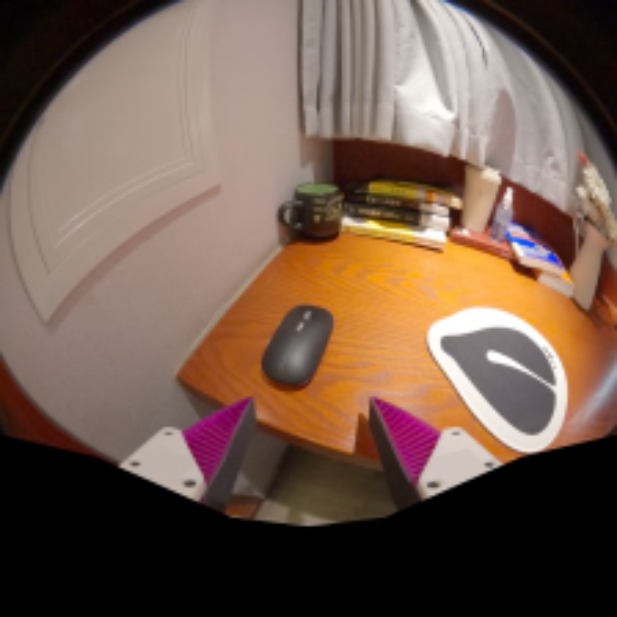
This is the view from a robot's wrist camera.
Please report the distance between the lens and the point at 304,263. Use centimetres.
39.6 cm

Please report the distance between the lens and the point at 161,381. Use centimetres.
22.5 cm

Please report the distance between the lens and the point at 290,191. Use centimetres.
41.4 cm

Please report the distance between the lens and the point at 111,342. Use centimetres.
15.7 cm

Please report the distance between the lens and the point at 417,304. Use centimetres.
31.0 cm

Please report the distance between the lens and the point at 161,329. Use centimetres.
21.8 cm

